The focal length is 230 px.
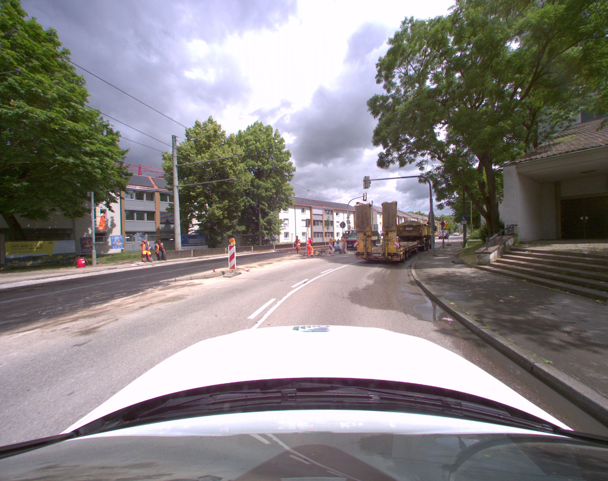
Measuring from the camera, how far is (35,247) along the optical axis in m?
16.6

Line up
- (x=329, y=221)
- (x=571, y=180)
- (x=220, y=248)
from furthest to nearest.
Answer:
(x=329, y=221) > (x=220, y=248) > (x=571, y=180)

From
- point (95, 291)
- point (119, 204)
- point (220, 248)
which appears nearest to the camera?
point (95, 291)

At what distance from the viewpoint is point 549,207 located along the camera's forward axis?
14.5 meters

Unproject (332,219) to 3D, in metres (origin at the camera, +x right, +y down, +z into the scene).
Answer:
(5.69, -4.52, 53.61)

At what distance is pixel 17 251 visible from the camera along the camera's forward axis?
16.1 m

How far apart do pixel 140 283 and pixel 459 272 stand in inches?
453

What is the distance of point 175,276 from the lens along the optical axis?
9.54 metres

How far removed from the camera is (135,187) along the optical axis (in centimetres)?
2845

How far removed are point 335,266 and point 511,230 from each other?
29.2 feet

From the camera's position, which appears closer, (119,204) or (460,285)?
(460,285)

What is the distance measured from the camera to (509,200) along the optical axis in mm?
11816

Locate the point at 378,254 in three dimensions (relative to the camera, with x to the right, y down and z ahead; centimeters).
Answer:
(395, 83, 1284)

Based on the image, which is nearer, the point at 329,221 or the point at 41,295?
the point at 41,295

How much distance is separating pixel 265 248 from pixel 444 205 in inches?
781

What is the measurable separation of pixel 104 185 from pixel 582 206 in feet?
97.4

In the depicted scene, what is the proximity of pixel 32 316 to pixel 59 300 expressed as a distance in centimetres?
132

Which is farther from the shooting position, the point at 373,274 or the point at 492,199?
the point at 492,199

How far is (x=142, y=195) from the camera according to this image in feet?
94.5

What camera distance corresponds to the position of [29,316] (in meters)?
4.73

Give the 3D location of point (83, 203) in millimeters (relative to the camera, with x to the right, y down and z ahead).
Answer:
(-13170, -2062, 13308)

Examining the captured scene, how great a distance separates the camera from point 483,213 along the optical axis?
17169mm

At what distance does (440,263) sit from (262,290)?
907 centimetres
